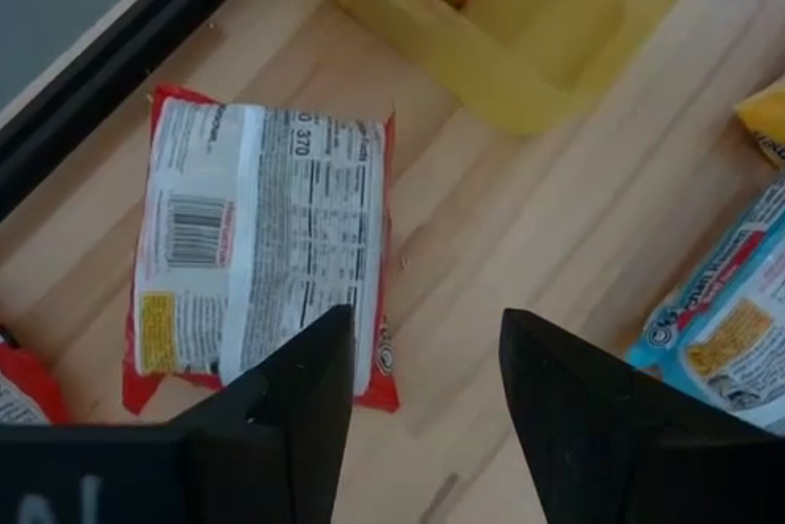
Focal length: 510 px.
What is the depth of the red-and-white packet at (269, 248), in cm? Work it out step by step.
Real size ~ 10.1 cm
Edges: (137, 250), (387, 248)
Apparent size = sqrt((387 - 137)**2 + (250 - 248)**2) = 250 px
Depth = focal length * real size / apparent size = 510 * 10.1 / 250 = 20.6 cm
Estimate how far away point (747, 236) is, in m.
0.23
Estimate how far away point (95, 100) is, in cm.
24.2
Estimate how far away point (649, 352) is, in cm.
22.5
